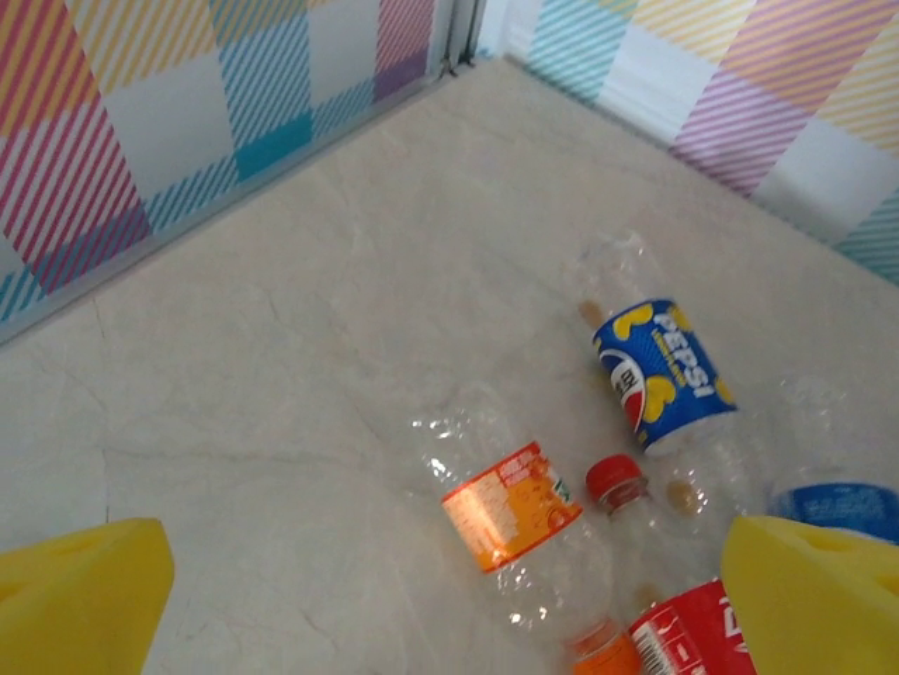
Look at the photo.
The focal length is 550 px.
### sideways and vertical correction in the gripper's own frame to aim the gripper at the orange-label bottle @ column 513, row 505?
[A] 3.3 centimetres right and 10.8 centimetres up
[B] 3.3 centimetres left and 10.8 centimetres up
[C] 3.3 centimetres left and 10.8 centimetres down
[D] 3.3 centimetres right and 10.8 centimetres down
D

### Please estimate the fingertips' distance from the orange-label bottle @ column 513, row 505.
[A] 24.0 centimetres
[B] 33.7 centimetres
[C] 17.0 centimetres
C

